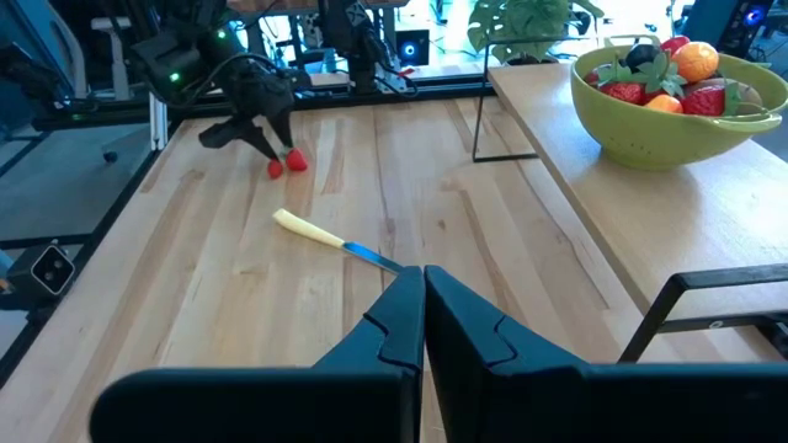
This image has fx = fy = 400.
**Question:** Which side should I shove the orange fruit seen at (x=696, y=57) from, left or right, so it slides out of the frame across the closer side edge? Format: JSON
**Answer:** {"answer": "left"}

**Question:** Which way would a fan aimed from the orange fruit seen at (x=696, y=57) at the knife seen at (x=293, y=223) push the air, left or right as seen by the camera? Format: JSON
**Answer:** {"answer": "left"}

**Question:** If the green bowl seen at (x=649, y=139) were pushed a little toward the left edge of the frame, would it get farther from the centre? Format: JSON
**Answer:** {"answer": "no"}

